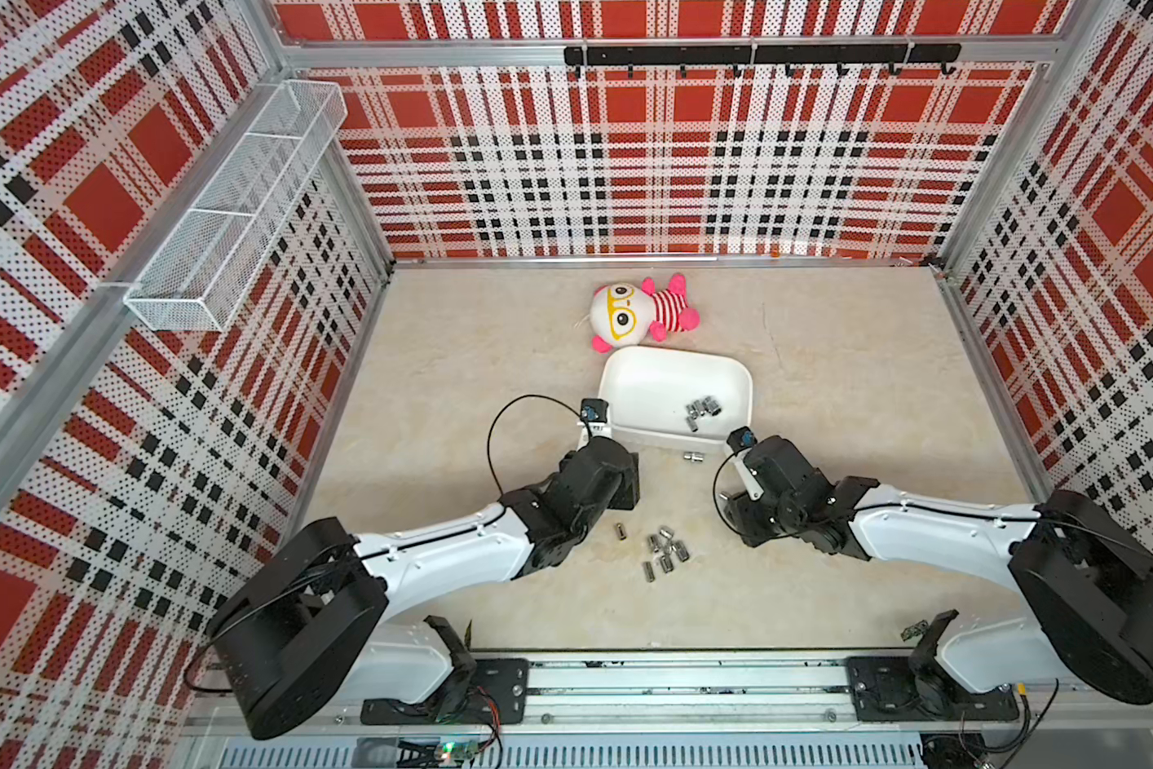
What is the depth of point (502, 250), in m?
1.27
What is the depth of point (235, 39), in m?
0.84
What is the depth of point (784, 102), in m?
1.02
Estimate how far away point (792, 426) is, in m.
1.00
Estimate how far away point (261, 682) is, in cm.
41.6
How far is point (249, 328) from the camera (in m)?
0.86
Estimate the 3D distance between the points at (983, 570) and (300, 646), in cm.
53.8
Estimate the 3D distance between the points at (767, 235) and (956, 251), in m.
0.38
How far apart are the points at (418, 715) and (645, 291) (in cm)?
70.5
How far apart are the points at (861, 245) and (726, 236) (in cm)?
28.2
